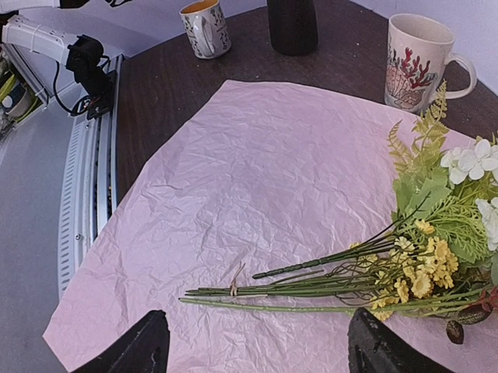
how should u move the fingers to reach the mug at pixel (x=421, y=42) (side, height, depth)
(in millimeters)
196 mm to the right / 146 mm up / 220 mm forward
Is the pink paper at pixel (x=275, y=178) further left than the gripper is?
No
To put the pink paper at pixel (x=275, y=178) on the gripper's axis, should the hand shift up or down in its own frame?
Down
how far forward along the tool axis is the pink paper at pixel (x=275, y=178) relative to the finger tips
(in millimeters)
239 mm
